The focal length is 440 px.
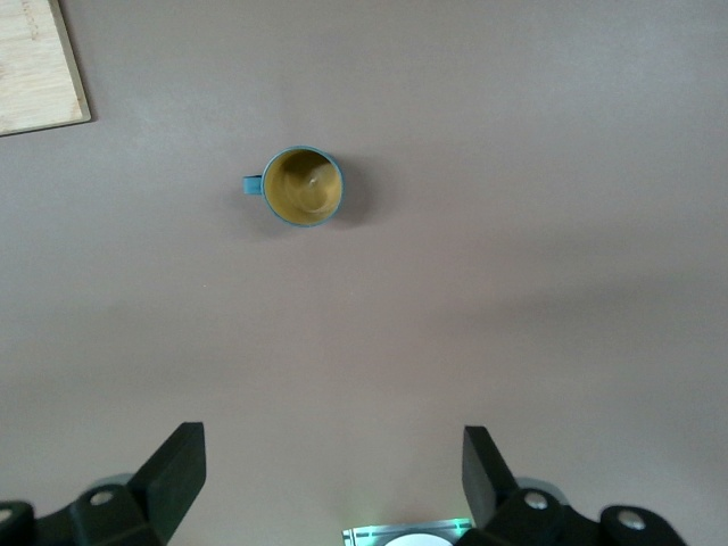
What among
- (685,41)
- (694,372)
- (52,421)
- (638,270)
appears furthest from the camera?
(52,421)

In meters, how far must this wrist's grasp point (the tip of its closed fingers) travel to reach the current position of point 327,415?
0.48

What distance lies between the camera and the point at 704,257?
553 mm

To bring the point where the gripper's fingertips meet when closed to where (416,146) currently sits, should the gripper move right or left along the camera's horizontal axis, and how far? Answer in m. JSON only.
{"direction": "right", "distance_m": 0.070}

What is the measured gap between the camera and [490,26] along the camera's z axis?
0.49 meters

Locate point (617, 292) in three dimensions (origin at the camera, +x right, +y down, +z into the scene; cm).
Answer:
(32.5, 2.3, 56.7)

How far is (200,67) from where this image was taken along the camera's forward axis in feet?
1.65

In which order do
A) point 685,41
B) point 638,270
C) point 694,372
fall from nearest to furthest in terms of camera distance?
1. point 685,41
2. point 638,270
3. point 694,372

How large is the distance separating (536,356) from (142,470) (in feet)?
1.83

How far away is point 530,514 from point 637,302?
1.863 feet

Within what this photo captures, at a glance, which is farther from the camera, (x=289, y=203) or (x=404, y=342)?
(x=404, y=342)

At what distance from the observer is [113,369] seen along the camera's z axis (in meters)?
0.61

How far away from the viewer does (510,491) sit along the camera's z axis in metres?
0.11

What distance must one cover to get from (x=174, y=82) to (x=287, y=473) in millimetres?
549

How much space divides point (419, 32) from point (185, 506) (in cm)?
50.8

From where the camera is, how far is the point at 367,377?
606mm

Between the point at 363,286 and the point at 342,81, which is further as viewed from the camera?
the point at 363,286

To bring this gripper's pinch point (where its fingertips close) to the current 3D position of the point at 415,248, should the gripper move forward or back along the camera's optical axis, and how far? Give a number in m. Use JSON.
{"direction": "forward", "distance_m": 0.393}

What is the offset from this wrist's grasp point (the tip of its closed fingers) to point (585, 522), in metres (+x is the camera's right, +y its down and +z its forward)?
(0.063, -0.001, -0.060)

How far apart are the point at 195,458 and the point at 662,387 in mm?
659

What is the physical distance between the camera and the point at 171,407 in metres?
0.62

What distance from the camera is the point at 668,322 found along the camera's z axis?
22.71 inches

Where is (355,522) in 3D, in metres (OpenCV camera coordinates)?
(-0.018, 0.381, 0.672)

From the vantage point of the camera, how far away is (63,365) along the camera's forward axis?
23.97 inches

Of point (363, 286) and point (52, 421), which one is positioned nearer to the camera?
point (363, 286)

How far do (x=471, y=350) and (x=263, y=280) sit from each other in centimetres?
29.2

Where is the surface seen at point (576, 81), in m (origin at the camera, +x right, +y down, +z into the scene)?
(0.240, -0.222, 0.501)
